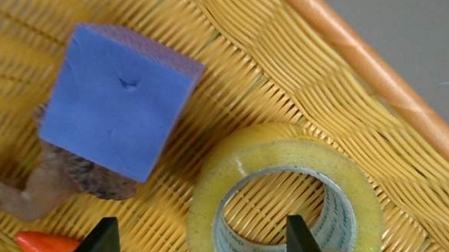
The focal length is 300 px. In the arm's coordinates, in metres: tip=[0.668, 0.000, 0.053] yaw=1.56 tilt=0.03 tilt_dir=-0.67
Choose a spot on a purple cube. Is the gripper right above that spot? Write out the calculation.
Purple cube: at (119, 102)
Going straight down, the gripper lands at: (204, 217)
Gap right in the image ≈ -0.038 m
Gap up in the image ≈ 0.068 m
Image right, in the arm's axes = (cos(yaw), sin(yaw)) = (cos(1.56), sin(1.56)) = (0.011, 1.000)
Image up, in the arm's axes = (-sin(yaw), cos(yaw)) = (-1.000, 0.011)
Move = gap right · image right + gap up · image up = -0.038 · (0.011, 1.000) + 0.068 · (-1.000, 0.011) = (-0.068, -0.037) m
Goal = tip + move = (0.668, 0.000) + (-0.068, -0.037) = (0.600, -0.037) m
Length of the move = √((-0.068)² + (-0.037)²) = 0.077 m
Lined up (within 0.02 m)? 0.077 ≥ 0.02, so no
